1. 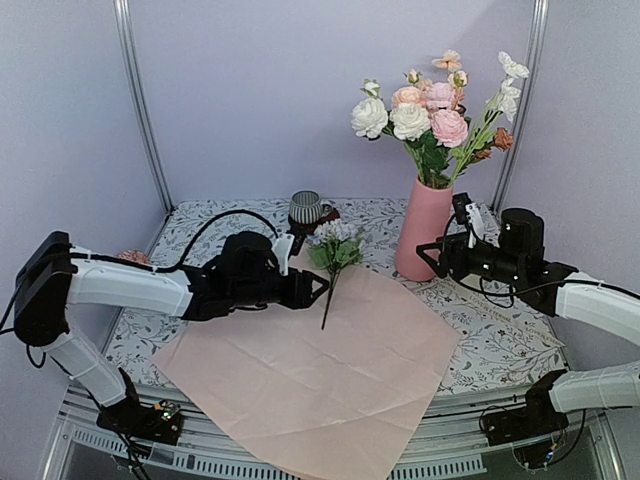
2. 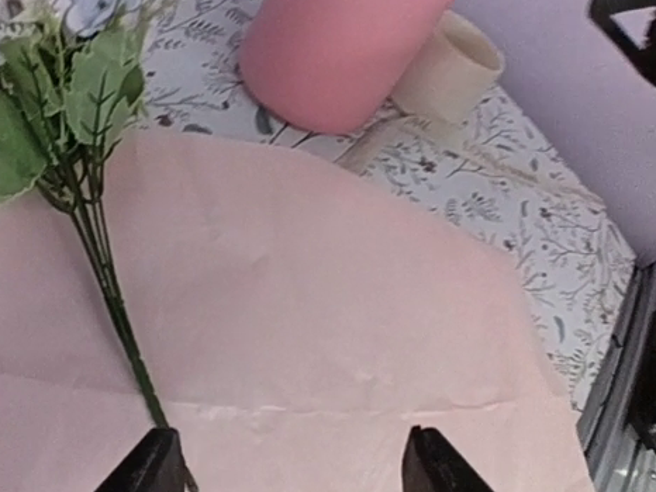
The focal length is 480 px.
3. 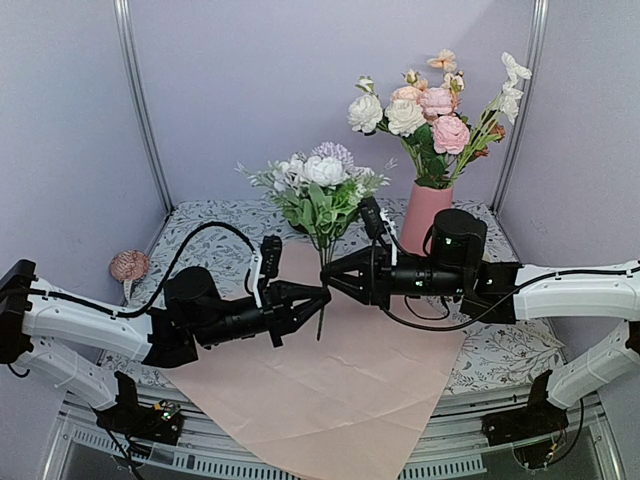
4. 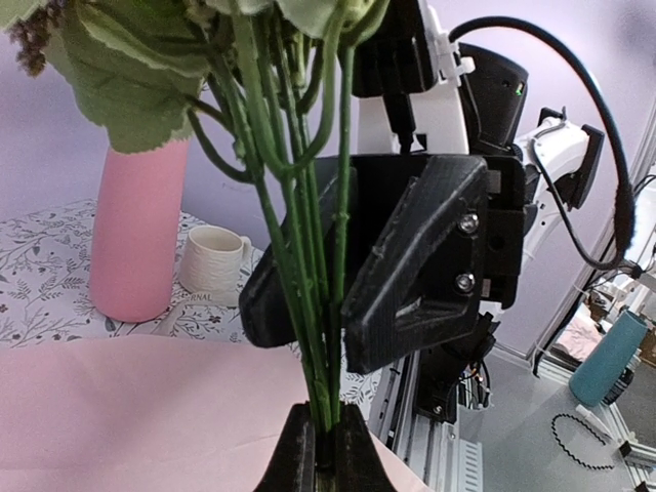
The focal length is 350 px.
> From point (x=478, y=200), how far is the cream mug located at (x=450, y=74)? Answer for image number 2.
Close to 11.7 centimeters.
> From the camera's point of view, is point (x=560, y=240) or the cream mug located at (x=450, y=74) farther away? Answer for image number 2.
Point (x=560, y=240).
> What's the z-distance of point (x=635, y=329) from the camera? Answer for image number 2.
It's about 46.8 centimeters away.
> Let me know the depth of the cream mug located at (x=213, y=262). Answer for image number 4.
The cream mug located at (x=213, y=262) sits about 50.1 centimeters away.
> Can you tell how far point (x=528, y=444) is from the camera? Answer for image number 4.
I'd estimate 42.3 centimeters.
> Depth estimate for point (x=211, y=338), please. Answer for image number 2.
Close to 24.7 centimeters.
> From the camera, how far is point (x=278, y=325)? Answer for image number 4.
Depth: 8.7 centimeters.
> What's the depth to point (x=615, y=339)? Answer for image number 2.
It's roughly 43.8 centimeters from the lens.
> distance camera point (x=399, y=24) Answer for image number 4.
10.3 centimeters, roughly.
